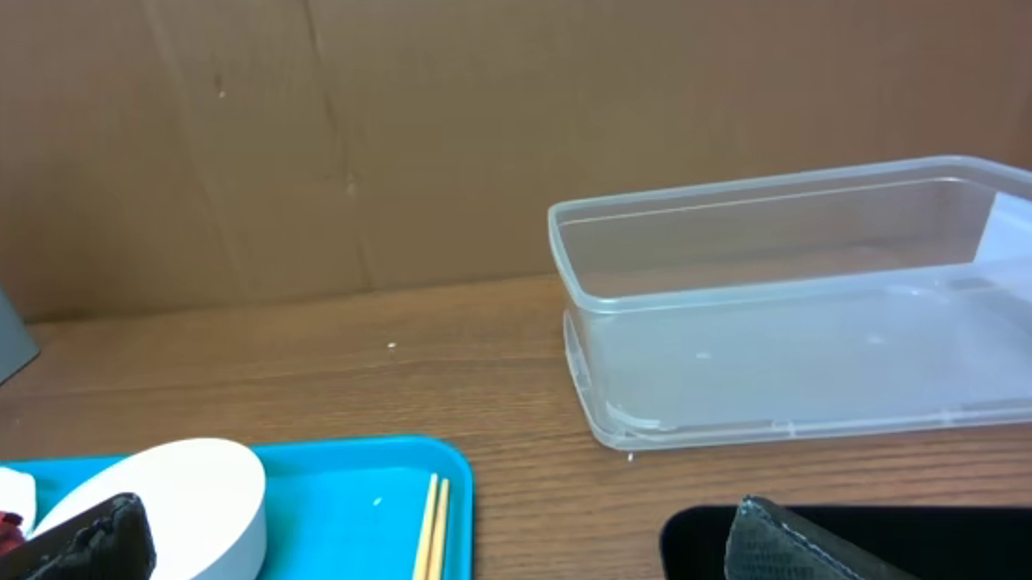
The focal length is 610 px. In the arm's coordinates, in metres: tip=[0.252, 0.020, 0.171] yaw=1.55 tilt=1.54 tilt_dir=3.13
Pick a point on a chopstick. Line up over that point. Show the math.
Chopstick: at (432, 539)
Where the gripper would land: below the image
Error right in the image ≈ -0.030 m
Error up in the image ≈ 0.163 m
Image right, in the arm's axes = (cos(yaw), sin(yaw)) = (cos(1.55), sin(1.55)) = (0.021, 1.000)
Image up, in the arm's axes = (-sin(yaw), cos(yaw)) = (-1.000, 0.021)
Move = error right * image right + error up * image up = -0.030 * (0.021, 1.000) + 0.163 * (-1.000, 0.021) = (-0.164, -0.027) m
New position = tip + move = (0.252, 0.020) + (-0.164, -0.027) = (0.088, -0.007) m
Length of the move = sqrt((-0.164)^2 + (-0.027)^2) = 0.166 m
Already lined up (within 0.02 m)? 0.166 >= 0.02, so no
